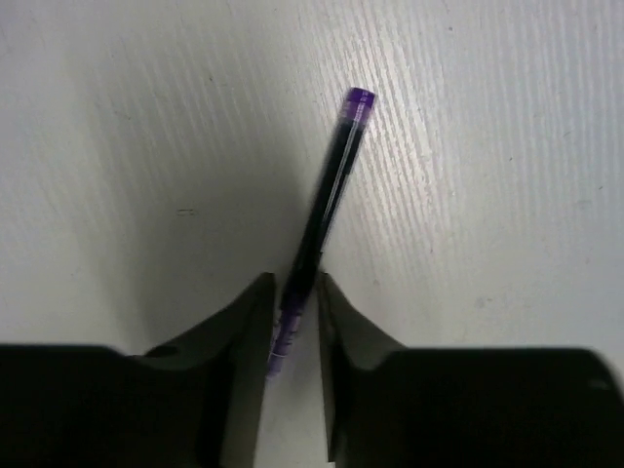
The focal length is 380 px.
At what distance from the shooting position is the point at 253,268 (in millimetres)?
148

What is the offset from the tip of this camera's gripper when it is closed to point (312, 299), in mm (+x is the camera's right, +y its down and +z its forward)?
(6, 7, 2)

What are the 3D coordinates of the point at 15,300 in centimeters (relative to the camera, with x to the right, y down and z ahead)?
(-11.7, 2.4, 14.9)

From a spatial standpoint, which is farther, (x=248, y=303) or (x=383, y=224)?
(x=383, y=224)

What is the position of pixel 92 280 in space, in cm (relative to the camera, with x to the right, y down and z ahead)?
(-8.6, 1.6, 14.7)

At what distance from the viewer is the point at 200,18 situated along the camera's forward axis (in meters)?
0.126

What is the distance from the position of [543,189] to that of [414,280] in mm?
59

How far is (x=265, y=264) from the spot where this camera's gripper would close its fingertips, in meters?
0.014

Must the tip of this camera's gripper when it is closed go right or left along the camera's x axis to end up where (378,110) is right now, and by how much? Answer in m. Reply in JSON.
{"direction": "right", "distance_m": 0.030}

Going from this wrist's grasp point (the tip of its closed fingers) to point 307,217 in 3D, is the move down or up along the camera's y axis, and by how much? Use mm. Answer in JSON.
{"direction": "up", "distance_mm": 25}

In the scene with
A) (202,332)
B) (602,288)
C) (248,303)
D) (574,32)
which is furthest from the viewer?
(602,288)

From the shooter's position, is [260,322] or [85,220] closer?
[260,322]

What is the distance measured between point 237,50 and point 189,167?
44 millimetres

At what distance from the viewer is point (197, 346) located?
7.9cm

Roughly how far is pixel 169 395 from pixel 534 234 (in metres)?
0.146

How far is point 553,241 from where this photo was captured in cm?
14.8

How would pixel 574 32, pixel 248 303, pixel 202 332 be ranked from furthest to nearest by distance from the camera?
pixel 574 32 > pixel 248 303 > pixel 202 332

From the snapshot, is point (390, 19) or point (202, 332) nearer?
point (202, 332)

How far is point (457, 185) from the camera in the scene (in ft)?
0.465

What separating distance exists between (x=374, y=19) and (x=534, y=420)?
0.432 ft

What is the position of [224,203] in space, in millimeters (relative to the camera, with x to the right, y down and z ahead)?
(-32, -14, 141)

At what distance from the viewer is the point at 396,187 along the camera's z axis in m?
0.141

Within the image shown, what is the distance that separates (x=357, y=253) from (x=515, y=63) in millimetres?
87

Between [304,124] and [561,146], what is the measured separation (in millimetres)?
95

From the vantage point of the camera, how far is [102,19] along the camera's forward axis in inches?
4.94

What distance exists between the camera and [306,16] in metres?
0.127

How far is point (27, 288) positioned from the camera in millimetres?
148
